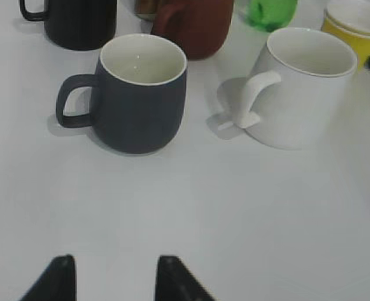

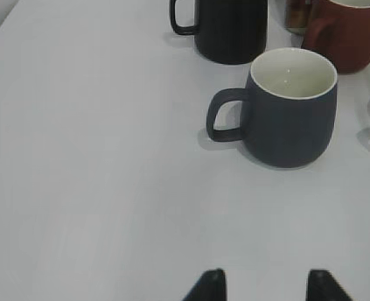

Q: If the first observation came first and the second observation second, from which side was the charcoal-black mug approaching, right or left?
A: Left
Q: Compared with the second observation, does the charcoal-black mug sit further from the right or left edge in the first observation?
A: Right
